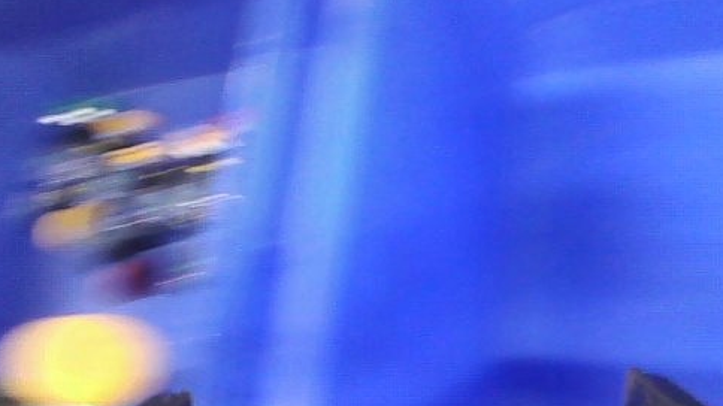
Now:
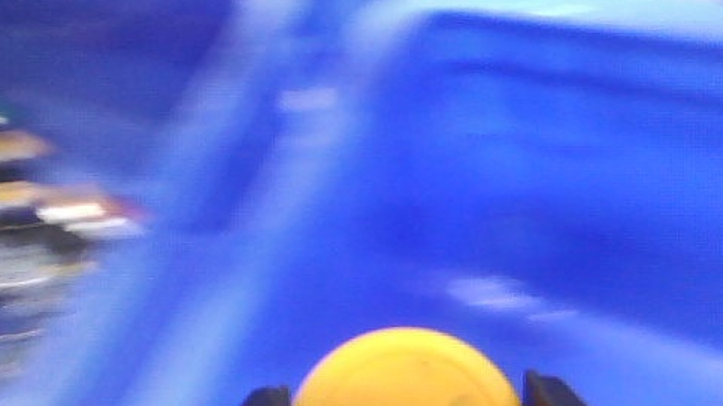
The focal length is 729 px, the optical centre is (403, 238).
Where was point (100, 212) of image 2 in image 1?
[220, 135]
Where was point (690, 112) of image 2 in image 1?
out of view
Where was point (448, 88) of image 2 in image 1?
out of view
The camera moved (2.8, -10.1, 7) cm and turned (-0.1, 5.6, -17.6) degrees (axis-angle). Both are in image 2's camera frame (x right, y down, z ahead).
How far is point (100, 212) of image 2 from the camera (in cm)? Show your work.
In image 1: (220, 135)
Lens distortion: small
With the camera's turn undone = (220, 135) rotated by (0.1, -5.6, 17.6) degrees = (185, 68)
Shift in y = 68 - 212 = -144 px
Pixels from centre = 68 - 238 = -170 px
Depth = (focal length * move down - pixels from centre * move ahead) / shift = (729 * (-10.1) - (-170) * 7) / (-144) = (-7362.9 - (-1190)) / (-144) = -6172.9 / (-144) = 42.9 cm
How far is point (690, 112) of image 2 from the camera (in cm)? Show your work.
In image 1: out of view, so can't triangulate
Depth: about 23.3 cm
